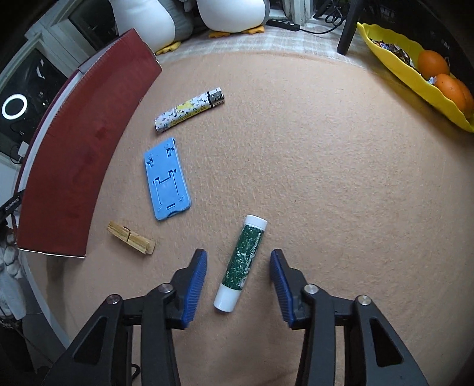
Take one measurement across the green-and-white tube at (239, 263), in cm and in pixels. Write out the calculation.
Real span ≈ 1.4 cm
Edge pixels: (230, 260), (250, 267)
Span in pixels = √((250 - 230)² + (267 - 260)²) = 21 px
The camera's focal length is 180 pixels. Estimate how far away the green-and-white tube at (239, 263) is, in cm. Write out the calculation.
Depth = focal length × real span / span in pixels = 180 × 1.4 / 21 = 12.0 cm
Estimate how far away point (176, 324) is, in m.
0.062
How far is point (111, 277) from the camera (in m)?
0.151
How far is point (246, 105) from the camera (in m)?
0.166
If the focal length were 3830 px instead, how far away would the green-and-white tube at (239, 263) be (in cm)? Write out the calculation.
Depth = focal length × real span / span in pixels = 3830 × 1.4 / 21 = 255.3 cm
